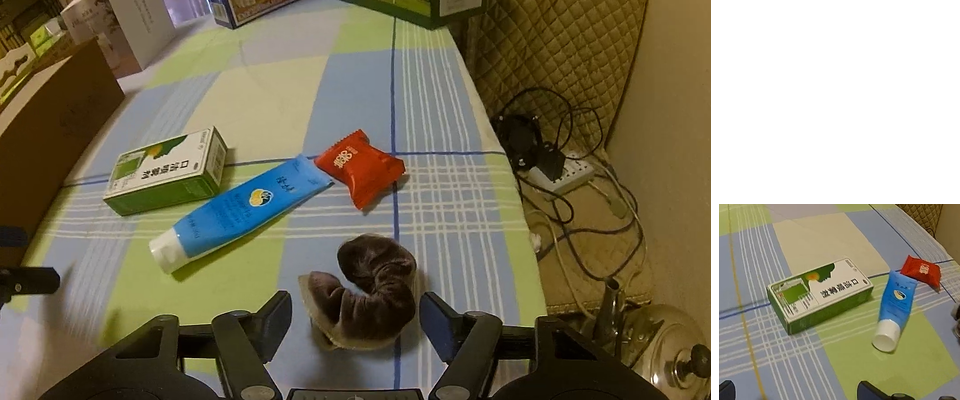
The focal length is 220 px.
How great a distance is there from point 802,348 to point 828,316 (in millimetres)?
48

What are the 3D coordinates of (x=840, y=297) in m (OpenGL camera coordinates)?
(0.001, 0.005, -0.241)

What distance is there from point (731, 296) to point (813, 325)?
0.112m

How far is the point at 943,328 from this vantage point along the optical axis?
0.273m

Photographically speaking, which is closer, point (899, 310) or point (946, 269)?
point (899, 310)

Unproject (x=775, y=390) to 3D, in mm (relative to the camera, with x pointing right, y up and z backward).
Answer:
(-60, -85, -192)

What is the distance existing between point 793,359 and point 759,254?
6.77 inches

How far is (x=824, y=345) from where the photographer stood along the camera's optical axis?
23.3 centimetres

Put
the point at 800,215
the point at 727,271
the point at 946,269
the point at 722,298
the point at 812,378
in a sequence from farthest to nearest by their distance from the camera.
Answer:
the point at 800,215 → the point at 946,269 → the point at 727,271 → the point at 722,298 → the point at 812,378

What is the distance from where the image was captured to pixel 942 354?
0.248 meters

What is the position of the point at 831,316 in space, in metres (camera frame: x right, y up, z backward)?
(-0.010, -0.016, -0.252)

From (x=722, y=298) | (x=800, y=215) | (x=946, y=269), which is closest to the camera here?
(x=722, y=298)

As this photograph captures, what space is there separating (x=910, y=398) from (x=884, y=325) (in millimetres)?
138

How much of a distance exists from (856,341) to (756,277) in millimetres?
154

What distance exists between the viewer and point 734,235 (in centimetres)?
33.0

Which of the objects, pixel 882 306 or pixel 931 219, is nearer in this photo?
pixel 882 306

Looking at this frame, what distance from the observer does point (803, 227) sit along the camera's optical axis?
1.187ft

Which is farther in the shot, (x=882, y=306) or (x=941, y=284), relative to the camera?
(x=941, y=284)

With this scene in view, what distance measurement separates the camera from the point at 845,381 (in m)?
0.210

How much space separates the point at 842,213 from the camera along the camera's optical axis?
0.411 metres

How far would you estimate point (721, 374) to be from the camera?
7.56 inches

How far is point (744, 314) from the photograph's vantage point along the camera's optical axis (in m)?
0.241
